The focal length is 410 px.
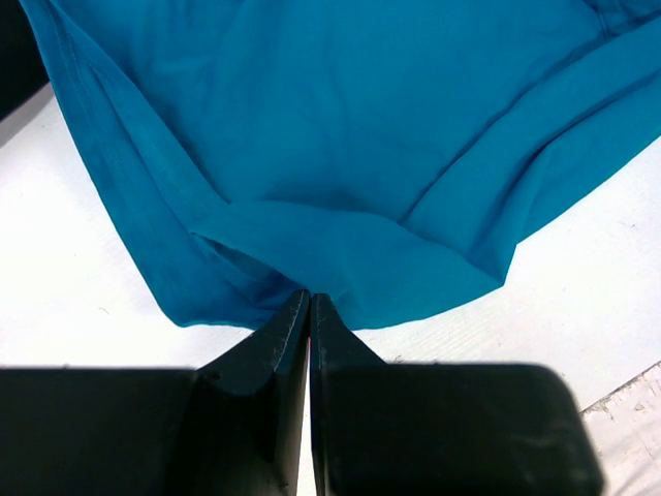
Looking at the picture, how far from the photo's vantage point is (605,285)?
0.322m

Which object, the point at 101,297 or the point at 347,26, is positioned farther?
the point at 101,297

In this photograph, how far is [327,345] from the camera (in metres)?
0.091

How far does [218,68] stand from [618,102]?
0.264 meters

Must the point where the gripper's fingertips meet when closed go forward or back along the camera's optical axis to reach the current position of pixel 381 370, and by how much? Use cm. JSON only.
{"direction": "back", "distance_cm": 11.5}

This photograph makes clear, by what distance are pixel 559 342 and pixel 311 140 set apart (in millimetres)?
256

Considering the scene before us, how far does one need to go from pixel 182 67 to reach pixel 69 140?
90mm

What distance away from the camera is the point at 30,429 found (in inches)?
1.22

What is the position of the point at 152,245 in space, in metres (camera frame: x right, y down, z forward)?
(-0.117, -0.006, 0.272)

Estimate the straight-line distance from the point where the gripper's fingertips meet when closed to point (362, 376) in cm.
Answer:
11.6

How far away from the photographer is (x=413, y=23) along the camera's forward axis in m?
0.266

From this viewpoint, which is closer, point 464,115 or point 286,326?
point 286,326

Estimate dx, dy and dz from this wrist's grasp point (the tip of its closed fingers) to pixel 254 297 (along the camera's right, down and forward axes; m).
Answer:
(-0.045, 0.013, 0.135)

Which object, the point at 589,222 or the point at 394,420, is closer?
the point at 394,420

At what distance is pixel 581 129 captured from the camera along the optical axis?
266 millimetres

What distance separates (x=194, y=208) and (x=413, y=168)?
154 millimetres

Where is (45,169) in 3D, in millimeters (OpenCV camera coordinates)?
(-188, -57, 267)

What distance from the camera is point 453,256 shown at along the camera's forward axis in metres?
0.291

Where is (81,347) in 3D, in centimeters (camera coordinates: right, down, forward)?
(-17.9, 6.8, 29.2)

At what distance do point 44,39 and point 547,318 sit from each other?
394 mm

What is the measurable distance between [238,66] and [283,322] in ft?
0.701

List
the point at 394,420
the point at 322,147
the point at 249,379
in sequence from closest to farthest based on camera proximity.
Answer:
the point at 394,420, the point at 249,379, the point at 322,147

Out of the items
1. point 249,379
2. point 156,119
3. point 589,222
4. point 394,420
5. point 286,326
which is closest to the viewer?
point 394,420

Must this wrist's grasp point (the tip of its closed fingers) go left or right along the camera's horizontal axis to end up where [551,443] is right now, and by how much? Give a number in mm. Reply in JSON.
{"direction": "right", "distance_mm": 23}

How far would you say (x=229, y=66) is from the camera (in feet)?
0.857

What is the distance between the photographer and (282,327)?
0.344 ft

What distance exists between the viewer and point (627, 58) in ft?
0.845
